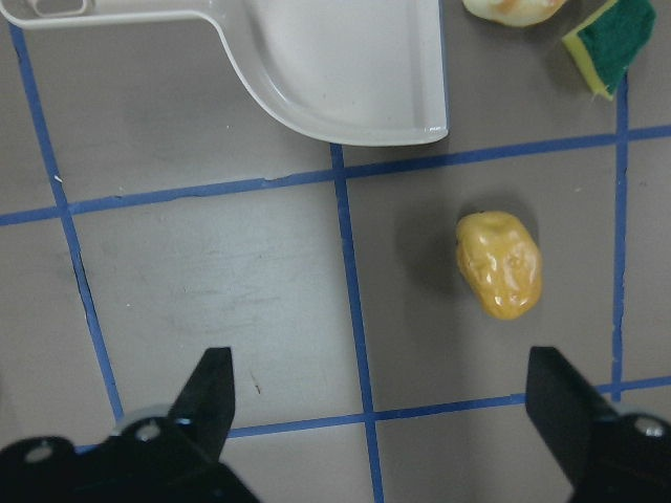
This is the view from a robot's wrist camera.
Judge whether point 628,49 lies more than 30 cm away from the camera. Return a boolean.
True

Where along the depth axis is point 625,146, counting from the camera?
Its depth is about 41.1 cm.

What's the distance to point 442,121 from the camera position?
Its depth is about 39.7 cm.

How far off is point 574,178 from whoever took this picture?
Maybe 41.5 cm.

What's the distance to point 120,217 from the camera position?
About 41.5 cm from the camera.

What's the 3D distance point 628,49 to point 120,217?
Somewhere around 43.2 cm.

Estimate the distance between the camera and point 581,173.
41.4 cm or so.

